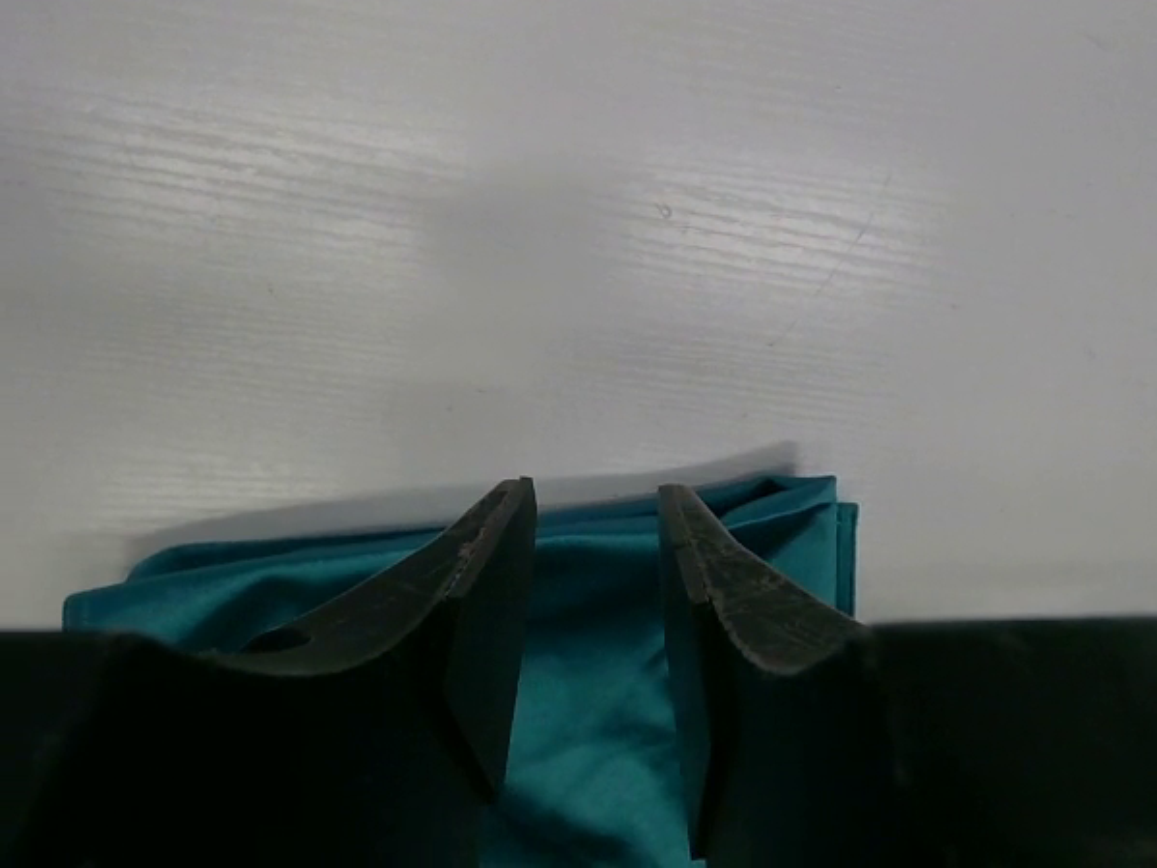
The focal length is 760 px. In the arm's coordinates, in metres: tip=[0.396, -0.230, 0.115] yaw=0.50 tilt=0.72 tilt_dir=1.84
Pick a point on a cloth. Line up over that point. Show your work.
Cloth: pixel (593, 785)
Spot straight below the gripper: (545, 404)
Error right in the image ≈ 0.014 m
Error up in the image ≈ -0.147 m
Image right, in the arm's axes = (cos(yaw), sin(yaw)) = (cos(0.50), sin(0.50)) = (0.878, 0.479)
Image up, in the arm's axes = (-sin(yaw), cos(yaw)) = (-0.479, 0.878)
Move = error right × image right + error up × image up = 0.014 × (0.878, 0.479) + (-0.147) × (-0.479, 0.878) = (0.083, -0.122) m
Goal = tip + move = (0.396, -0.230) + (0.083, -0.122) = (0.479, -0.352) m
Length of the move = √(0.083² + (-0.122)²) = 0.148 m
Lined up before the move (within 0.02 m)? 0.148 ≥ 0.02, so no
